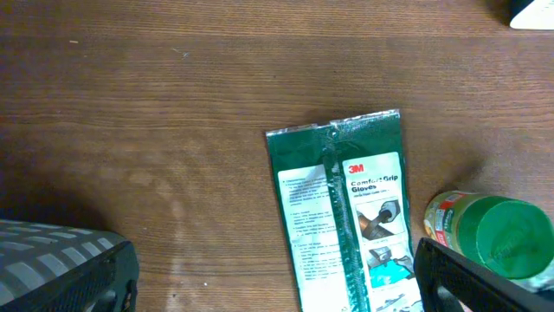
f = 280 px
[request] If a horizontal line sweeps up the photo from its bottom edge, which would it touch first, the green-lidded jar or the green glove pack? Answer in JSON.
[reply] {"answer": "the green-lidded jar"}
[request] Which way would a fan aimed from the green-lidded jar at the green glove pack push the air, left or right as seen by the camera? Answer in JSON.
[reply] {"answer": "left"}
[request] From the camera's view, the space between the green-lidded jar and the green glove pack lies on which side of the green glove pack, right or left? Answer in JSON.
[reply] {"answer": "right"}
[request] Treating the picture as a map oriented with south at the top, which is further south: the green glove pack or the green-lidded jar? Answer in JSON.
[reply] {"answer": "the green glove pack"}
